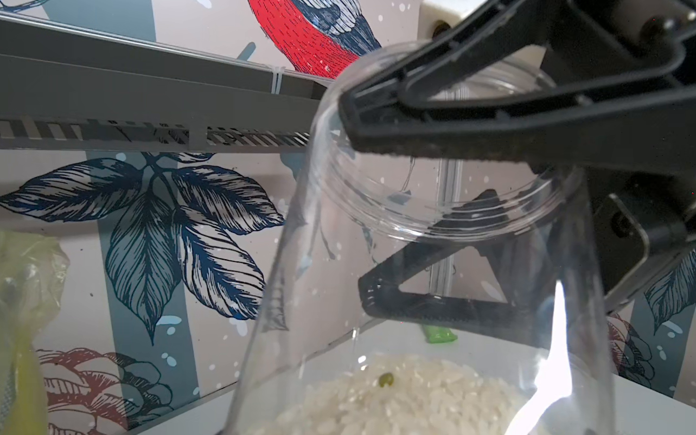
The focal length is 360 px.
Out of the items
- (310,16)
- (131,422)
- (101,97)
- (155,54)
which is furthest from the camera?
(310,16)

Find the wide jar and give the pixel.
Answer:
[292, 313]

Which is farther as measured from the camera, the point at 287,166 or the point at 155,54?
the point at 287,166

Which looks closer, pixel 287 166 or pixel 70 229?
pixel 70 229

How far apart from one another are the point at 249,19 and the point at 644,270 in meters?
0.566

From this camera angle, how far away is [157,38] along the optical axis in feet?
1.581

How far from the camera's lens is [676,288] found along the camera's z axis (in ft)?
1.723

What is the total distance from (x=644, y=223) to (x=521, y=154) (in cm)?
5.1

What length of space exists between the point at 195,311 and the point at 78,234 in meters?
0.166

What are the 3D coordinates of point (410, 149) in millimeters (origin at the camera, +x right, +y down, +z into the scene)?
(13, -13, 75)

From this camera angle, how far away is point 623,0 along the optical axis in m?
0.077

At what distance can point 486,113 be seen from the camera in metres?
0.072

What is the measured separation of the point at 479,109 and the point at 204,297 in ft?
1.831

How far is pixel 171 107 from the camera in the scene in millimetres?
339

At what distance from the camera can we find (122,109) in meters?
0.320

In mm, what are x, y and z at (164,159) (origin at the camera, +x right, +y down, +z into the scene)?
(-226, -67, 508)

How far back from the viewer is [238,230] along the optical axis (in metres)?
0.584

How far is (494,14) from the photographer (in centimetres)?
8.8
